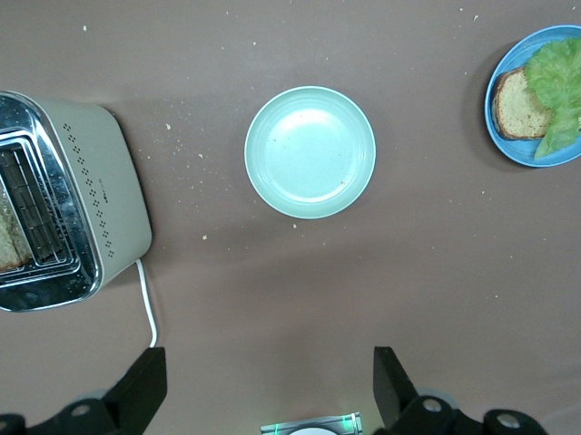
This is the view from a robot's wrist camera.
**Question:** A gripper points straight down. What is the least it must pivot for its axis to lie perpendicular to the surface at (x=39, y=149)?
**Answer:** 5 deg.

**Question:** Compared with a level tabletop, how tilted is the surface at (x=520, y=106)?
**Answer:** 1 deg.

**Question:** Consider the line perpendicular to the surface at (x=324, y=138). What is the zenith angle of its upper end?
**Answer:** 2 deg.

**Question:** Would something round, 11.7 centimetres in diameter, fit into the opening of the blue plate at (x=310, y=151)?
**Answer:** Yep.

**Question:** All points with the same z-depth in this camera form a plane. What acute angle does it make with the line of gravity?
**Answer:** 77 deg.

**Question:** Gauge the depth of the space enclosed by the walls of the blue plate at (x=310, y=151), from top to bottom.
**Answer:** 1.5 centimetres.

